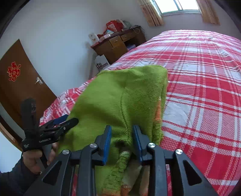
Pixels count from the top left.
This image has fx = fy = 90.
dist the surface at (114, 154) to the surface at (56, 64)? Round it. 179 cm
which one is more distant the surface at (138, 75) or the surface at (144, 50) the surface at (144, 50)
Is the surface at (186, 130) more distant from the camera than 20 cm? Reply YES or NO. NO
Does the camera see the surface at (114, 154) from a shorter distance than the surface at (56, 64)? Reply YES or NO. YES
How far into the scene is the surface at (72, 49), counting from the camera? Round it. 135 cm
